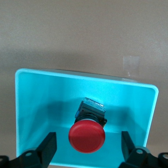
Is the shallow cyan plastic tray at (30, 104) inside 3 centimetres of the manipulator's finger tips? No
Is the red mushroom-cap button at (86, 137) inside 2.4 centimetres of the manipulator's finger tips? Yes
